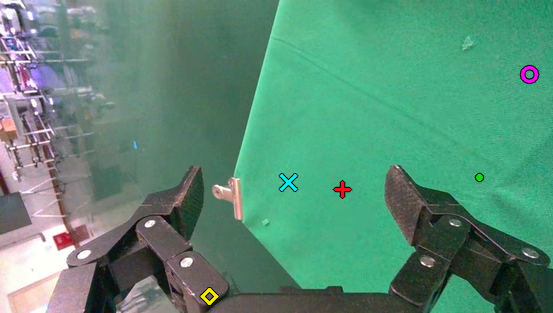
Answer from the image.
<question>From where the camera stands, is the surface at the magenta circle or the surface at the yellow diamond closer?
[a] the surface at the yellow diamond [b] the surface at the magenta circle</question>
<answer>a</answer>
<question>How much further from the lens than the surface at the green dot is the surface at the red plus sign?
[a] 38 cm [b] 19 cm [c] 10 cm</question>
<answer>c</answer>
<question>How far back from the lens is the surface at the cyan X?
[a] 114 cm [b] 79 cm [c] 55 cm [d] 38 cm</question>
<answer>d</answer>
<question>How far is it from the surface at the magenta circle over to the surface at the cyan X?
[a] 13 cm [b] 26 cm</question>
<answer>b</answer>
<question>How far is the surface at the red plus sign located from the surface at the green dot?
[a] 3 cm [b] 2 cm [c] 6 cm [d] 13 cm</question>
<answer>d</answer>
